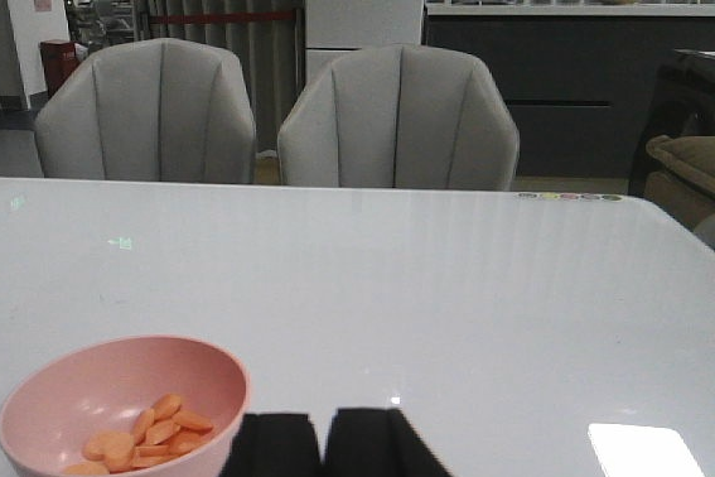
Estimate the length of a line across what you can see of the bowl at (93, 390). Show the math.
Real size ≈ 12.4 cm
Edge pixels: (9, 459), (247, 399)
Size in pixels = sqrt((247 - 9)^2 + (459 - 399)^2) = 245 px
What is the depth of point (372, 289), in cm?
59.3
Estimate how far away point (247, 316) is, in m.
0.548
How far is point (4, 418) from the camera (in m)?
0.321
